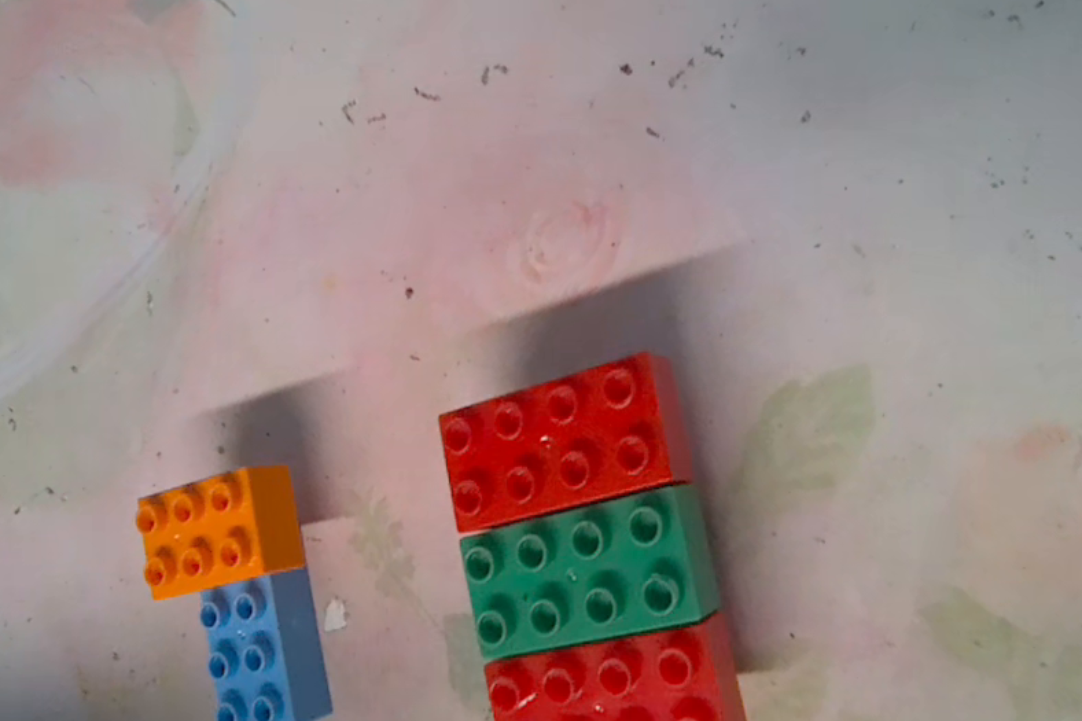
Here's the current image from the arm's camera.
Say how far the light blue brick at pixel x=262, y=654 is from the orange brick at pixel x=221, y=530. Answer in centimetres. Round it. roughly 4 centimetres
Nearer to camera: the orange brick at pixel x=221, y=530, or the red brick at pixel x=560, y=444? the red brick
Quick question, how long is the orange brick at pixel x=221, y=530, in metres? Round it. roughly 0.05 metres
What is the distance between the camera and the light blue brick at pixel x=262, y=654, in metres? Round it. roughly 0.30 metres
